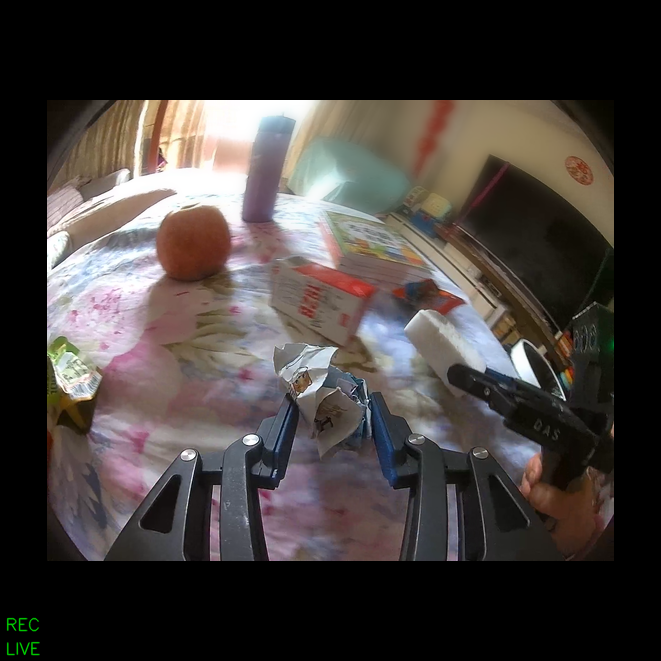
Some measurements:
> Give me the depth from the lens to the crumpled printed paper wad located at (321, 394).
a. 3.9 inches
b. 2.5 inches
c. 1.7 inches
a.
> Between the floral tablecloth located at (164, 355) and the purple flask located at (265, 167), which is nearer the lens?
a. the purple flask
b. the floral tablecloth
b.
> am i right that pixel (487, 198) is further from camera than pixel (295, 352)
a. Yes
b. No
a.
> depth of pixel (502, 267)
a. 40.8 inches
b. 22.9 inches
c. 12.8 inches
a.
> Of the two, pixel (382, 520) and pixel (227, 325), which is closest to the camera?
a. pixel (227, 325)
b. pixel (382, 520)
b.
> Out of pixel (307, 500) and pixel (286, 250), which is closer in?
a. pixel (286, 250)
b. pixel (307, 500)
b.
